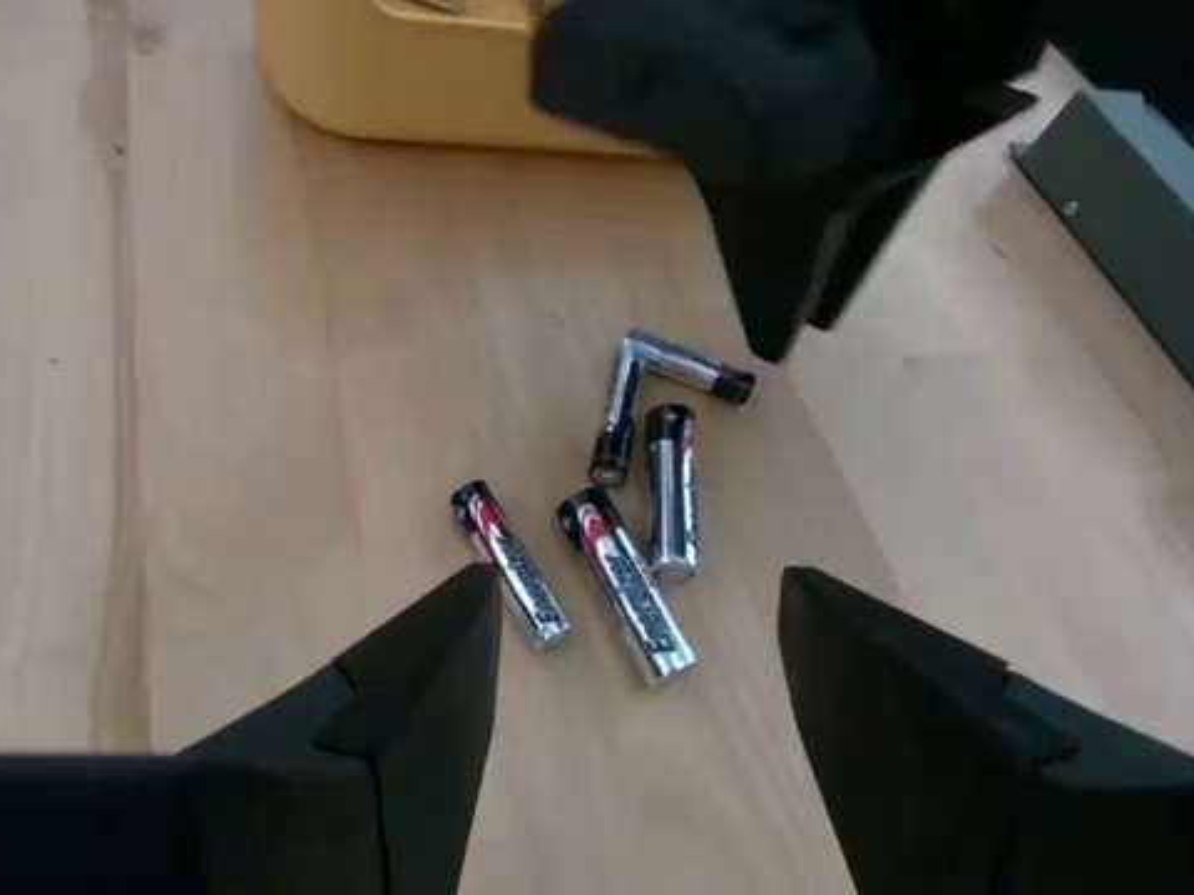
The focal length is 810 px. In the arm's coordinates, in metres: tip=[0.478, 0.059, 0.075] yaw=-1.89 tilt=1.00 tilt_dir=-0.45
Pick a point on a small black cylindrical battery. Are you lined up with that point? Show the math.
Small black cylindrical battery: pixel (672, 421)
Going straight down, the gripper lands at: (545, 750)
Error right in the picture ≈ 0.031 m
Error up in the picture ≈ 0.084 m
Picture right, in the arm's axes = (cos(yaw), sin(yaw)) = (cos(-1.89), sin(-1.89)) = (-0.314, -0.949)
Picture up, in the arm's axes = (-sin(yaw), cos(yaw)) = (0.949, -0.314)
Move = error right × picture right + error up × picture up = 0.031 × (-0.314, -0.949) + 0.084 × (0.949, -0.314) = (0.070, -0.056) m
New position = tip + move = (0.478, 0.059) + (0.070, -0.056) = (0.548, 0.003) m
Distance to move = √(0.070² + (-0.056)²) = 0.090 m
Lined up (within 0.02 m)? 0.090 ≥ 0.02, so no
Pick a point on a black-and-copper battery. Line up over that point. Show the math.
Black-and-copper battery: pixel (478, 510)
Going straight down, the gripper lands at: (545, 750)
Error right in the picture ≈ -0.018 m
Error up in the picture ≈ 0.051 m
Picture right, in the arm's axes = (cos(yaw), sin(yaw)) = (cos(-1.89), sin(-1.89)) = (-0.314, -0.949)
Picture up, in the arm's axes = (-sin(yaw), cos(yaw)) = (0.949, -0.314)
Move = error right × picture right + error up × picture up = -0.018 × (-0.314, -0.949) + 0.051 × (0.949, -0.314) = (0.054, 0.001) m
New position = tip + move = (0.478, 0.059) + (0.054, 0.001) = (0.532, 0.060) m
Distance to move = √(0.054² + 0.001²) = 0.054 m
Lined up before the move (within 0.02 m)? 0.054 ≥ 0.02, so no
